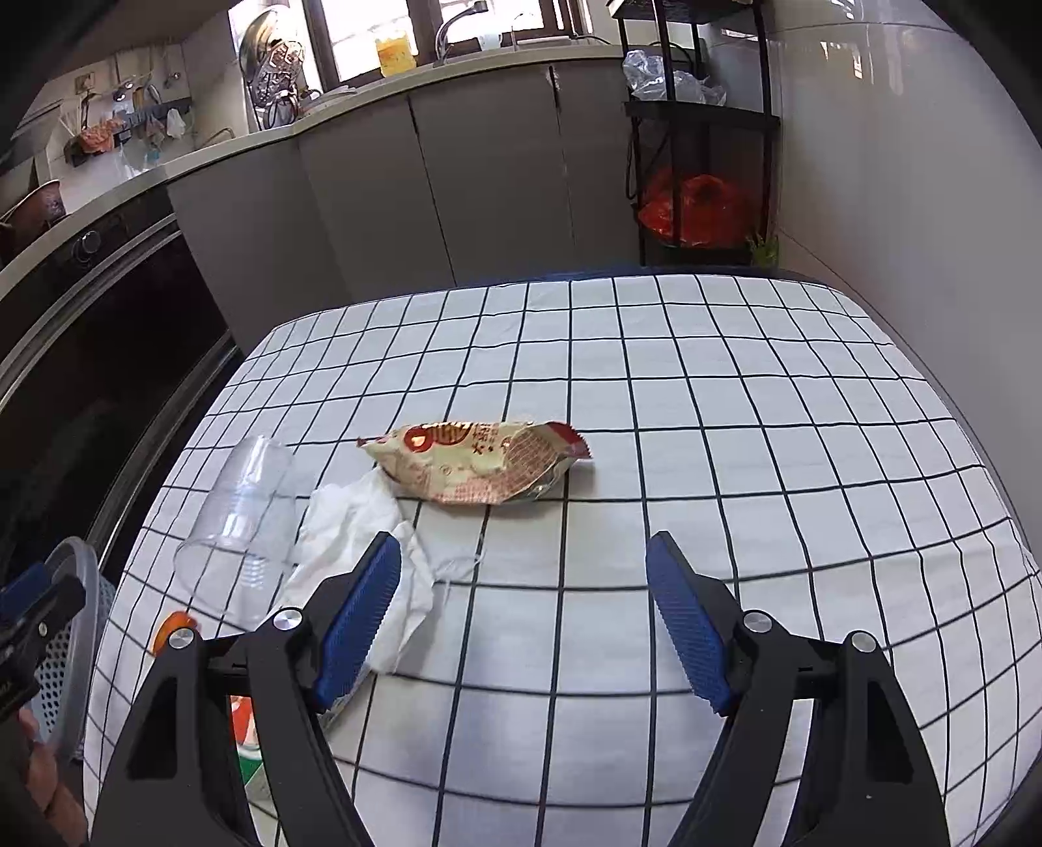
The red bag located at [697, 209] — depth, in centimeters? 57.1 cm
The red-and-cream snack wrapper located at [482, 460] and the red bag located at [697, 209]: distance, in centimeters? 64.7 cm
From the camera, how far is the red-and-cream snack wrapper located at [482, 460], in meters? 0.211 m
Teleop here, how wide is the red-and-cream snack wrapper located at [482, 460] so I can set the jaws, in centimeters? 4.4 cm
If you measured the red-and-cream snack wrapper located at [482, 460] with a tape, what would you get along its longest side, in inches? 4.0 in
